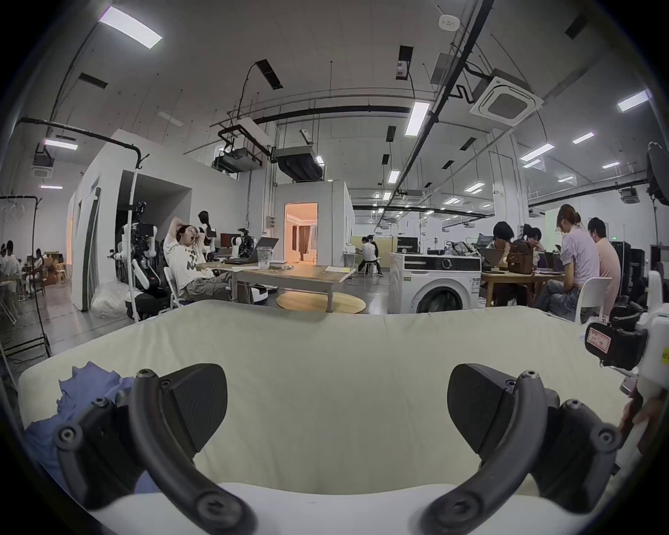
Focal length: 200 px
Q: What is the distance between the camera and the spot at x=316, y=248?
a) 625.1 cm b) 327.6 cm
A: a)
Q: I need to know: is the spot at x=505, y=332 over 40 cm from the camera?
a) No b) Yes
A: b)
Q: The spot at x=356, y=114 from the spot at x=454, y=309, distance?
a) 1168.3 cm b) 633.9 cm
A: b)
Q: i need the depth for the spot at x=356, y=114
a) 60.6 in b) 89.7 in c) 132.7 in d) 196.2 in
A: d)
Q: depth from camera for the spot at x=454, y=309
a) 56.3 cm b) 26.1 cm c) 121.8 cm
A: c)
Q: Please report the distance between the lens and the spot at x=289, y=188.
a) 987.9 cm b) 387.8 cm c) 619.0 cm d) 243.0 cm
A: c)
